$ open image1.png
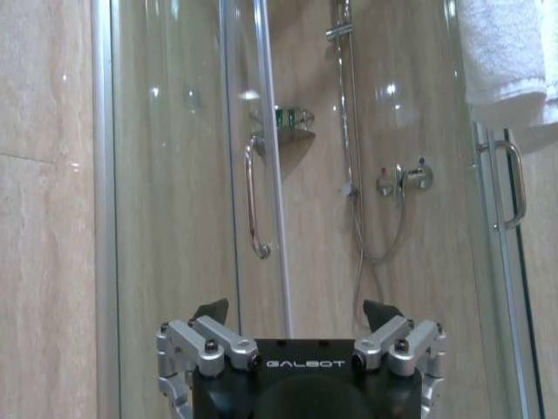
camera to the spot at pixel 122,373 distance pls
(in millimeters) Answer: 588 millimetres.
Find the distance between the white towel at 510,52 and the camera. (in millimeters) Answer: 402 millimetres.
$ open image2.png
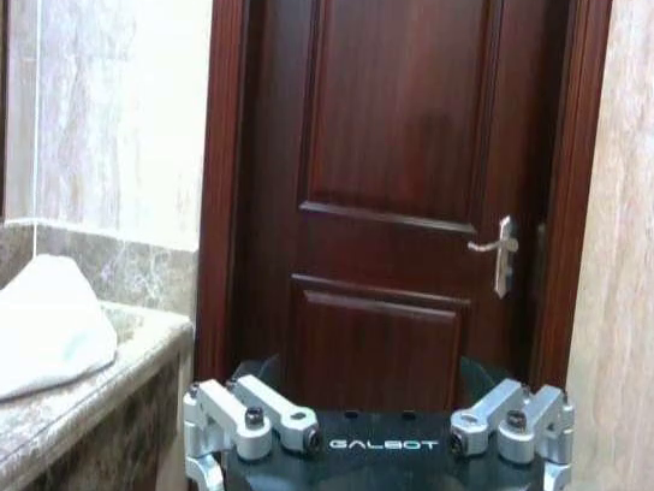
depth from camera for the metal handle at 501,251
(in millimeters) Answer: 830 millimetres.
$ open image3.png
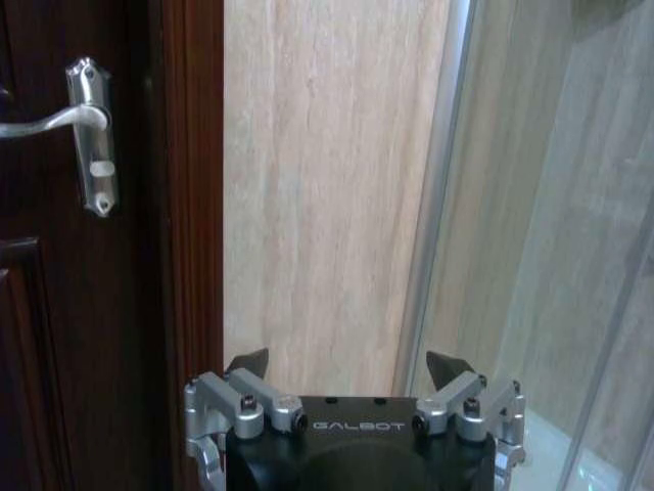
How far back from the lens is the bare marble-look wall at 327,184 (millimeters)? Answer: 532 millimetres.
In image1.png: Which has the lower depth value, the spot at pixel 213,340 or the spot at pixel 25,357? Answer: The spot at pixel 213,340.
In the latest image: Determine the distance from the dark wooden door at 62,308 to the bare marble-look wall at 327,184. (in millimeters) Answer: 379 millimetres.
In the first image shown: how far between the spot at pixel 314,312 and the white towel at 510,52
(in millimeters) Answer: 903 millimetres.
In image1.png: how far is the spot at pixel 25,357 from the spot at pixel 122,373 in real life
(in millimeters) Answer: 159 millimetres.
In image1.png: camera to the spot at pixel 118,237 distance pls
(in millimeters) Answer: 613 millimetres.
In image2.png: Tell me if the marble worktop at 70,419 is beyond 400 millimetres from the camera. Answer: Yes.
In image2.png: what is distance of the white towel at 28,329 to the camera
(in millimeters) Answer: 553 millimetres.
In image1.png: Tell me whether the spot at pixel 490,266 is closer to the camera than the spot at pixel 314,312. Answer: Yes.
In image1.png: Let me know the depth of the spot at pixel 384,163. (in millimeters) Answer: 1059 millimetres.
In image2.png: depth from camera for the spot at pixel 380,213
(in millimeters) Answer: 866 millimetres.
